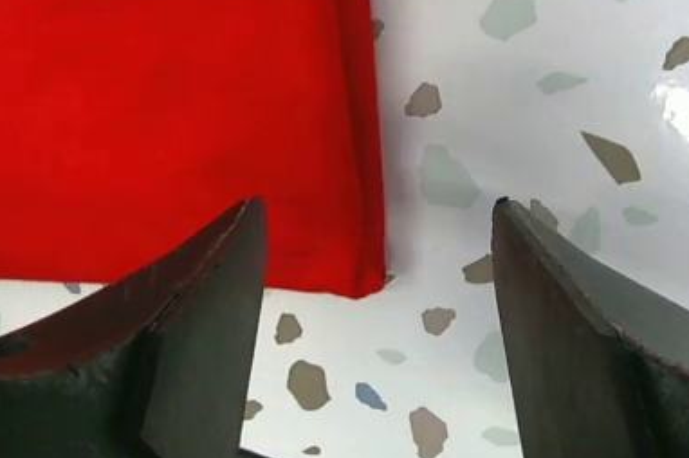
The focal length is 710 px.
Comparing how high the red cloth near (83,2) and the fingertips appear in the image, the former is higher.
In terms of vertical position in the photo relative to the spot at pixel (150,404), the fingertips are further up.
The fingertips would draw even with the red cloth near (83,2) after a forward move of 0.070 m.
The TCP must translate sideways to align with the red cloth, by 0.081 m to the left.
